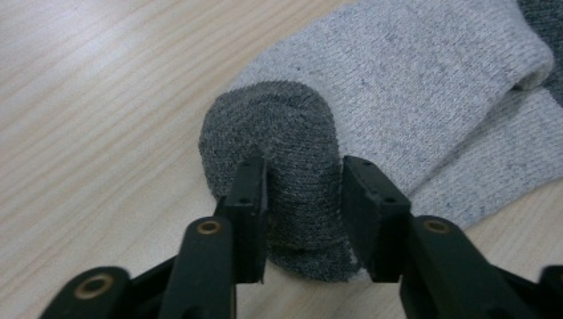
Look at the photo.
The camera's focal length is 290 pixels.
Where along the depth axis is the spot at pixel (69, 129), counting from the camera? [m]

It's 0.145 m away.

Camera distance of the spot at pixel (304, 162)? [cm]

It's about 9.8 cm away.

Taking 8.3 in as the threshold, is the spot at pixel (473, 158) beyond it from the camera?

No.

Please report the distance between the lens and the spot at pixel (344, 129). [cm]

Roughly 13.2 cm from the viewpoint.

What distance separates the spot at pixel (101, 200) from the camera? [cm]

Depth: 13.3 cm.

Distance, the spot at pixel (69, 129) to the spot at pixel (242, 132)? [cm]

Roughly 10.0 cm.

